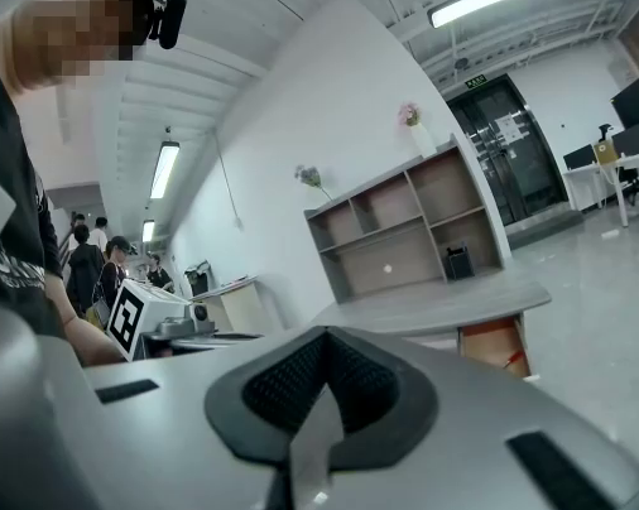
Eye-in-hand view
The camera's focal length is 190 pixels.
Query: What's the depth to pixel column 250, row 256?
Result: 1.70 m
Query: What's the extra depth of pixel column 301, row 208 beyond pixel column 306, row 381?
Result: 1.12 m
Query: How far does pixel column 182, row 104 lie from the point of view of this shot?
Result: 1.24 m
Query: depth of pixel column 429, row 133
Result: 0.67 m
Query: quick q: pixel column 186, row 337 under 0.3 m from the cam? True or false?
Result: true
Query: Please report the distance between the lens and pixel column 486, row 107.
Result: 1.70 m
